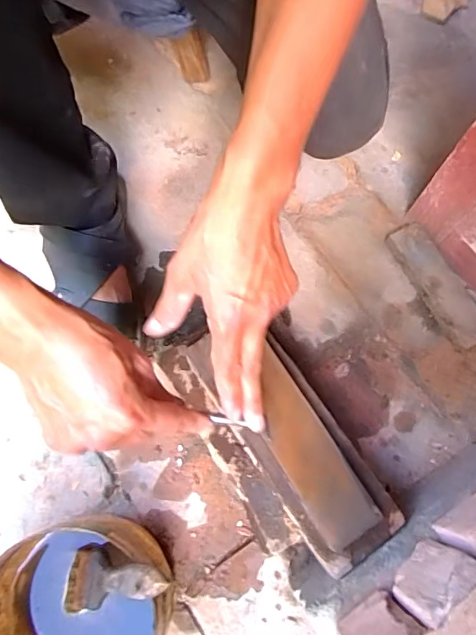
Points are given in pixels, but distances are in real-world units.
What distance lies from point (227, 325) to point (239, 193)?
9.6 cm

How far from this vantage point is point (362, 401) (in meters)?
0.541

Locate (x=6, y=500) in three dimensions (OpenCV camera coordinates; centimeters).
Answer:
(-24.7, 19.5, 50.3)

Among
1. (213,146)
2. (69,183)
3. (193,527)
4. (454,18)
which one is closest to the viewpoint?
(69,183)

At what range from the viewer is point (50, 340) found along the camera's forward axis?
1.022ft

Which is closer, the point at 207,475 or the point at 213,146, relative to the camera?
the point at 207,475

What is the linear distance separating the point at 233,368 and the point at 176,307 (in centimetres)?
6.7

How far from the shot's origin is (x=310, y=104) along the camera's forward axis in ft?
1.076

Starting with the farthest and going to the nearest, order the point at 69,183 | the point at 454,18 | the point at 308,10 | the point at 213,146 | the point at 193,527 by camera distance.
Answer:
the point at 454,18, the point at 213,146, the point at 193,527, the point at 69,183, the point at 308,10

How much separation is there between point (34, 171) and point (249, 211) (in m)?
0.158

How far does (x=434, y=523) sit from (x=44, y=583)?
369 millimetres

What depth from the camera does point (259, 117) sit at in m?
0.317

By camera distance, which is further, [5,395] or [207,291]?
[5,395]

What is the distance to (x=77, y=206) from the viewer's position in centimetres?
42.3

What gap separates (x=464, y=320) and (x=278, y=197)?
33.0 centimetres

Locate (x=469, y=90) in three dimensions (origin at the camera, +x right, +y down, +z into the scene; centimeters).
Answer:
(34.1, -33.3, 69.3)

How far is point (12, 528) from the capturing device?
494 mm

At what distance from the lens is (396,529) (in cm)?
40.5

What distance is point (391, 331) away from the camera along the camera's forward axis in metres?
0.572

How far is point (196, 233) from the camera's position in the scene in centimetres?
34.5

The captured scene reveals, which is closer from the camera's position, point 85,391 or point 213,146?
point 85,391

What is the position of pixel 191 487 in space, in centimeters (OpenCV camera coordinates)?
(-5.1, 18.3, 50.9)

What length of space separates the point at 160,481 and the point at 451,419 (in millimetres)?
334
